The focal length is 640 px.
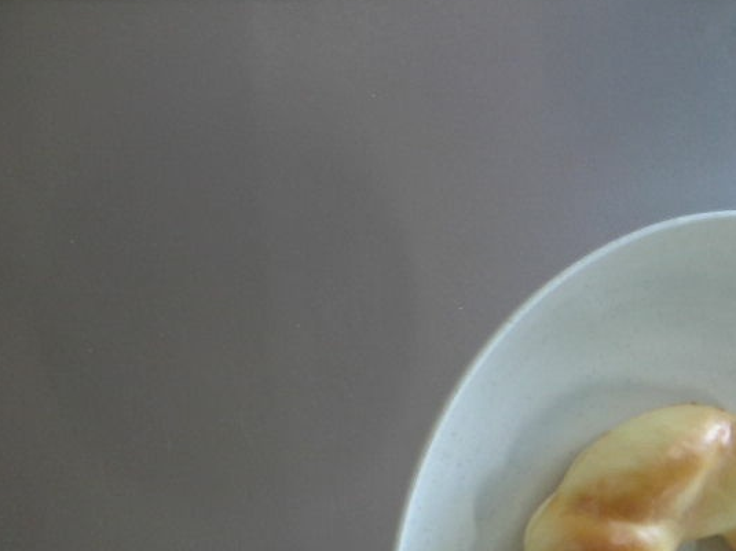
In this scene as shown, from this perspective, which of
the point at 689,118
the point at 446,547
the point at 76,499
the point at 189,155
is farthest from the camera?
the point at 689,118

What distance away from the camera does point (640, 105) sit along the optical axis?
462mm

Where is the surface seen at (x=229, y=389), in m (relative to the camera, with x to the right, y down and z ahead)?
(-0.077, 0.064, 0.354)

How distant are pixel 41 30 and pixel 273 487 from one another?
28.0 cm

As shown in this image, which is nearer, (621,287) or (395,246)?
(621,287)

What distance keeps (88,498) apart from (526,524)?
245 millimetres

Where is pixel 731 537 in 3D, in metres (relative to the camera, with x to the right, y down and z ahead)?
(0.097, 0.071, 0.174)

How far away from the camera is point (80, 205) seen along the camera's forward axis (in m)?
0.34

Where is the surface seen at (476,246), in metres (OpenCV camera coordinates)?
(0.069, -0.018, 0.411)

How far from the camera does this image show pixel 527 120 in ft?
1.42

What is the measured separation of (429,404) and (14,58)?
0.30 metres

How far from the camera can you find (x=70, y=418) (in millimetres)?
327

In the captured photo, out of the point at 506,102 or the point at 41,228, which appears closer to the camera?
the point at 41,228

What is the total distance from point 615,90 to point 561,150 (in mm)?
65

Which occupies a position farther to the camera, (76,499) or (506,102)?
(506,102)

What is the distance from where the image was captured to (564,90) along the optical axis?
443 millimetres

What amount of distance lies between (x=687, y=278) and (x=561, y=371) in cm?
4.6

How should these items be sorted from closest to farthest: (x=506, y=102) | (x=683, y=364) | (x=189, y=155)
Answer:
(x=683, y=364) → (x=189, y=155) → (x=506, y=102)

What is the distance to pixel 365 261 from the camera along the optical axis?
0.39 meters

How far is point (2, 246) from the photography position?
32.4 cm

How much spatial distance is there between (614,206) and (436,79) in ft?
0.50

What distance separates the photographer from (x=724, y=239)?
18.5 cm

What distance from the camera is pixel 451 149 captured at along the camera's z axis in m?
0.41
